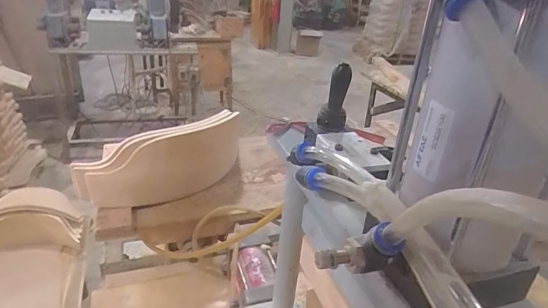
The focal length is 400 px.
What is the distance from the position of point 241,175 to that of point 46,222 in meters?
1.443

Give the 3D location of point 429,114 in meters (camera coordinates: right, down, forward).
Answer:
(0.079, -0.020, 0.205)

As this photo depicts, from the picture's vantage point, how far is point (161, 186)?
3.173 ft

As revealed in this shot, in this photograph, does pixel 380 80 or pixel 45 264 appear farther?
pixel 380 80

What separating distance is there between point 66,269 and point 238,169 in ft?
4.362

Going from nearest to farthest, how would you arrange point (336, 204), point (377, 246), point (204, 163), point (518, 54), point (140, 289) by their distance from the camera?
point (518, 54) < point (377, 246) < point (336, 204) < point (140, 289) < point (204, 163)

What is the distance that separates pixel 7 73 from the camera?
2272 mm

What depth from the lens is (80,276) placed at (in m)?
1.917

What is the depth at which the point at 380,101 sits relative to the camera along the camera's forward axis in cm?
228.1

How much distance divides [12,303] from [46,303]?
17.4 centimetres

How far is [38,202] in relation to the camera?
2.071m

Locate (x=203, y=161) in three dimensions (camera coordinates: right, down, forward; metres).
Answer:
(-0.172, 0.018, 0.981)

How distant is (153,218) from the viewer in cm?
87.8

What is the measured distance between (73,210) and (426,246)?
222.6 cm

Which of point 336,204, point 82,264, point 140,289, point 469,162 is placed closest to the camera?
point 469,162

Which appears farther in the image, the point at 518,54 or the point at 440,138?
the point at 440,138

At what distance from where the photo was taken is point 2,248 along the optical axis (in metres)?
2.037

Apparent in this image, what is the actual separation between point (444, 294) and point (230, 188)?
87.6cm

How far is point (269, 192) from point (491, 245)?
0.843 meters

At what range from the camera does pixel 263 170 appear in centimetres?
109.2

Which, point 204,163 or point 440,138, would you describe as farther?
point 204,163

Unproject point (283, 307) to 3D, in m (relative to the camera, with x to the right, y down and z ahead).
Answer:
(0.013, 0.206, 0.541)

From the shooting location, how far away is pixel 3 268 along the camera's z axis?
1.994m
